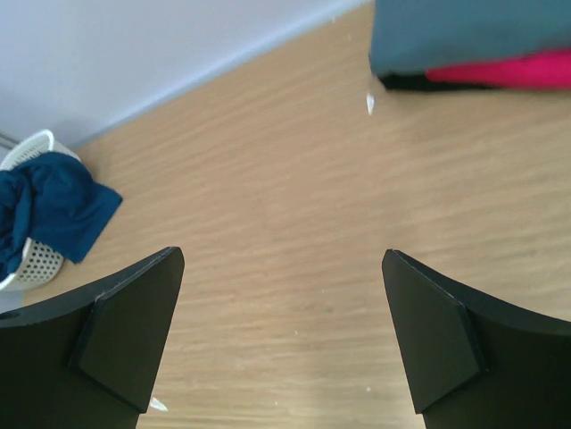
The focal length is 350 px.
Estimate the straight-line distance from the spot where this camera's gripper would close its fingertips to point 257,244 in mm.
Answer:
341

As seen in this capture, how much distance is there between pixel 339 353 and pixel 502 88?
349mm

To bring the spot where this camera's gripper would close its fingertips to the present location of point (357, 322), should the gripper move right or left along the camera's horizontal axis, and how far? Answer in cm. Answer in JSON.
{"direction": "right", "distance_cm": 8.1}

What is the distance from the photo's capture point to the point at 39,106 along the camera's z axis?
74.7 cm

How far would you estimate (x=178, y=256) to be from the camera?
0.147m

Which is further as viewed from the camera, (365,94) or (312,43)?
(312,43)

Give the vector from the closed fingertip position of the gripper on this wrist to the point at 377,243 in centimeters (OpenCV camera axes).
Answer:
(10.8, 1.6, 25.5)

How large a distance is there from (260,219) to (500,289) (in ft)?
0.984

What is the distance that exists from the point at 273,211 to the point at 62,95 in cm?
55.5

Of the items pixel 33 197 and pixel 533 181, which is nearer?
pixel 533 181

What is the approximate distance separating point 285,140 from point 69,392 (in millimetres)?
475

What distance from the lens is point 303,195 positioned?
476mm

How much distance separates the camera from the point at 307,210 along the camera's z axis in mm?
466

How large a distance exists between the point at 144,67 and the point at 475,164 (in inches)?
23.64

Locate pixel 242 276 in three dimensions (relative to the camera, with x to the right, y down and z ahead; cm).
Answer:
(-6.2, 8.6, 48.3)

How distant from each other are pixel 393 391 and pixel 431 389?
286 millimetres

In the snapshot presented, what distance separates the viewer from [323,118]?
50.2cm

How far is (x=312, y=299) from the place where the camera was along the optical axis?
0.422 m

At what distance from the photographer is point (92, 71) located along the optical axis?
0.663 meters

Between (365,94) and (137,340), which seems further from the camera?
(365,94)

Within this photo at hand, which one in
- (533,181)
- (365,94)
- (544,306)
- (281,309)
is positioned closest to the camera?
(544,306)

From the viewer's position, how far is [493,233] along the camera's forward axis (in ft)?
1.143

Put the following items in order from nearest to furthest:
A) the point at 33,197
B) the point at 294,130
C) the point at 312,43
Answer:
1. the point at 294,130
2. the point at 312,43
3. the point at 33,197

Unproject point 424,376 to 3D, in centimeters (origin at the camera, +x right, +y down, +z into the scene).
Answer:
(4.2, 5.0, 10.6)

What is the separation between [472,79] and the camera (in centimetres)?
38.6

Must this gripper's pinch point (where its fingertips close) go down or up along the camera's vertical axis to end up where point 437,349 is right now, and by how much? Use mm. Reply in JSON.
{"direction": "down", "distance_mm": 19}

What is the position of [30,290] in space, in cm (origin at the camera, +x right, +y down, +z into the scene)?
(-54.8, 16.4, 73.9)
